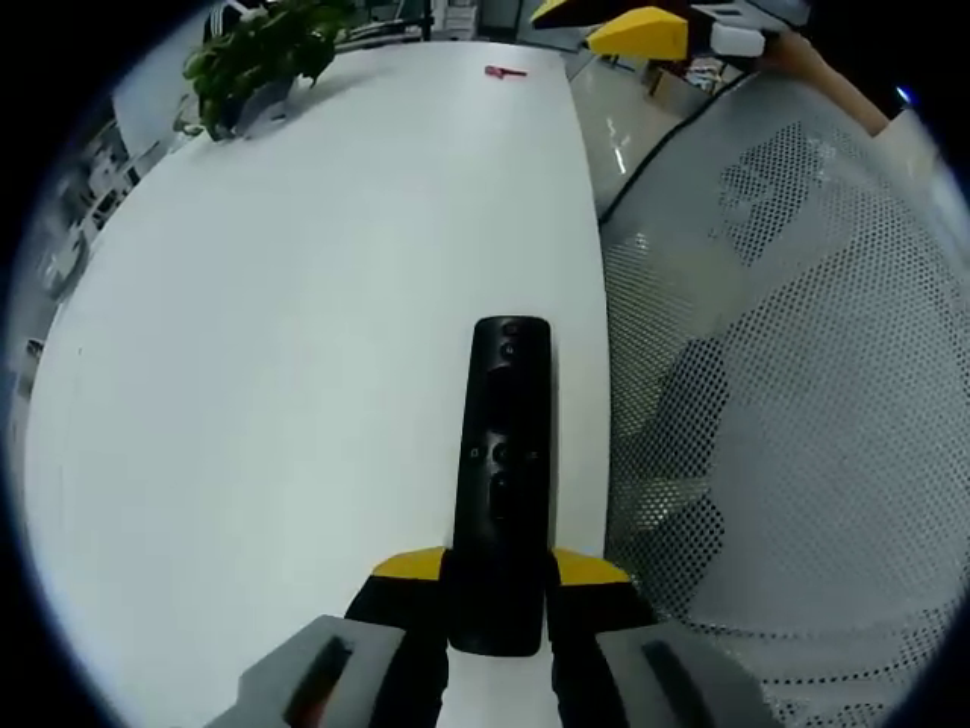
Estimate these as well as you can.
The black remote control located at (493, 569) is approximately 3.6 cm in width.
